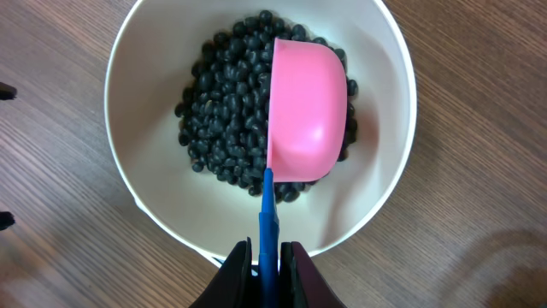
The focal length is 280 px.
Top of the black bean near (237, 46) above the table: 5.8 cm
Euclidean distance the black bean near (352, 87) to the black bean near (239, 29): 8.6 cm
